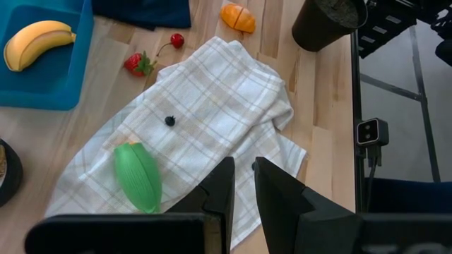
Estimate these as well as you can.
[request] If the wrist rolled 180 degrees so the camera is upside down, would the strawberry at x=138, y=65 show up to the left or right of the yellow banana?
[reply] left
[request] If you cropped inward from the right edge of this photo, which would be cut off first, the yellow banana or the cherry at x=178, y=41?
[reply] the cherry
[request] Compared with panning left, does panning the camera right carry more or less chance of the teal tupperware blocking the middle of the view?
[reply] less
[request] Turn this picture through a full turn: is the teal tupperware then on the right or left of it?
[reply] left
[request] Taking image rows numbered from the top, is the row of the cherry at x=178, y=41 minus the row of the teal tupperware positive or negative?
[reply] negative
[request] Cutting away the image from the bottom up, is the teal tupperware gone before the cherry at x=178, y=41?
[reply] yes
